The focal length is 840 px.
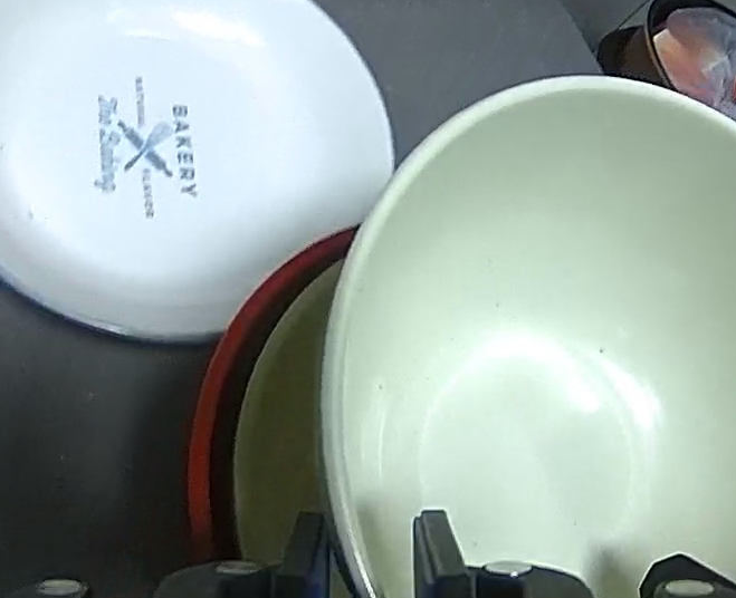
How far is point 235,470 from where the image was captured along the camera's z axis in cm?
17.9

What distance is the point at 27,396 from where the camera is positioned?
247 millimetres

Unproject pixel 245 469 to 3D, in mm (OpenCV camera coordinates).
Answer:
(-27, 37, 179)

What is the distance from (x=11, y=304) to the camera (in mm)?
256

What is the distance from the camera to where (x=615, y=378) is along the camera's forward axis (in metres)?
0.213

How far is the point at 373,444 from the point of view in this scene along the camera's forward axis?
18.0 centimetres

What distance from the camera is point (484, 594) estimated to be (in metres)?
0.106

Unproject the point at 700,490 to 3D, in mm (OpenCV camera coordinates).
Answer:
(88, 50, 204)

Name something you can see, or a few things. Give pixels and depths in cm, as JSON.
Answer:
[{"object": "red-rimmed bowl", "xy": [261, 413], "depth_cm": 18.4}, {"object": "large pale green bowl", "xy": [619, 358], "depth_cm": 21.2}]

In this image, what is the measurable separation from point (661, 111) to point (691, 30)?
0.673m

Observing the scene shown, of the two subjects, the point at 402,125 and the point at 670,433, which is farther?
the point at 402,125

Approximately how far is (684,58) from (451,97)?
46.0cm

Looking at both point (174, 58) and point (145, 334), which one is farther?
point (174, 58)

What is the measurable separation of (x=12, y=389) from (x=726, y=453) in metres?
0.211

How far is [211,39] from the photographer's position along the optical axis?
0.316 m

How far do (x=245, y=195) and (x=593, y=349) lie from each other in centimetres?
14.5

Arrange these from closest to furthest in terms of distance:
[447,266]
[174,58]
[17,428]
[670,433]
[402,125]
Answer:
[447,266]
[670,433]
[17,428]
[174,58]
[402,125]

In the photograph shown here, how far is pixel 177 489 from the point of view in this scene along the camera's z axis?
0.258 metres
